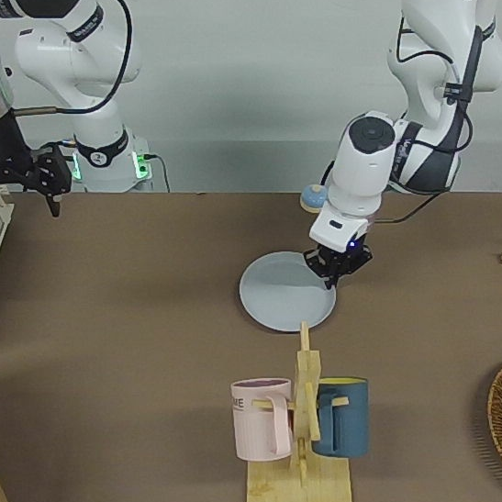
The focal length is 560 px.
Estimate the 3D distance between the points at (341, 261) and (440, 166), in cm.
25.0
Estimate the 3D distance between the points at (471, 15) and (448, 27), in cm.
3.9
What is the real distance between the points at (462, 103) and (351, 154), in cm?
19.6
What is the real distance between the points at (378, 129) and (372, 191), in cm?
9.1
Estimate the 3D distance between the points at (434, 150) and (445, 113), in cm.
5.8
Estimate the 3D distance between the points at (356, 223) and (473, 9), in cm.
35.5
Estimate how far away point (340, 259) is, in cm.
102.7
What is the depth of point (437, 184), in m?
0.891
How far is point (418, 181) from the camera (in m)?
0.892
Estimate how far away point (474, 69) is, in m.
0.845
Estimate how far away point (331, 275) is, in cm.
105.8
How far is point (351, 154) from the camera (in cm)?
82.3
